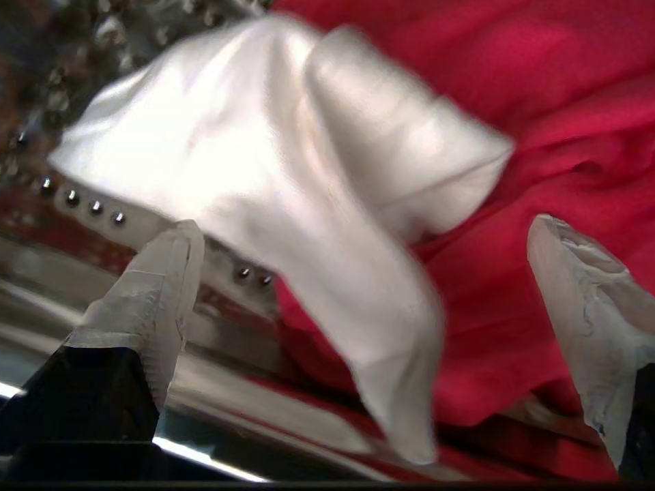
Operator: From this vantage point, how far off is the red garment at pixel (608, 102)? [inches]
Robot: 7.3 inches
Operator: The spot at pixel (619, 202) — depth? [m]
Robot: 0.180 meters
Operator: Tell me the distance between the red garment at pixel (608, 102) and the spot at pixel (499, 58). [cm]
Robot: 5.1 centimeters
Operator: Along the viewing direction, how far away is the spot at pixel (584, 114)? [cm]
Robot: 18.6 centimeters
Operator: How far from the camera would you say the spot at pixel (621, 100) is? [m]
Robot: 0.184 meters
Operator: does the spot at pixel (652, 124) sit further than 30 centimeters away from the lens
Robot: no
